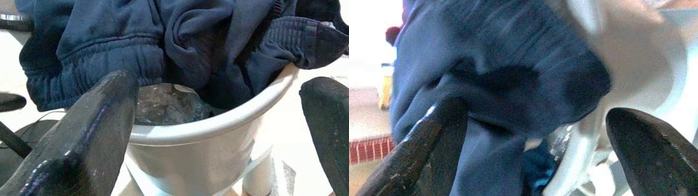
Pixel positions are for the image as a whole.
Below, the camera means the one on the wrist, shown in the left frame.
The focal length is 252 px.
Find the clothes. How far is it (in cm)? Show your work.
Position in the image: (181, 14)
Edge pixels: (33, 21), (343, 21)
Apparent size = 343 - 33 = 310 px
Real size ~ 30.0 cm
Distance = focal length * real size / apparent size = 252 * 30.0 / 310 = 24.4 cm
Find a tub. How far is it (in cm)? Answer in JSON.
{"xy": [206, 139], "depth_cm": 22.9}
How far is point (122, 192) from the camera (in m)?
0.78
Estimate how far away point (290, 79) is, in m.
0.26
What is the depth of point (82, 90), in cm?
21.1
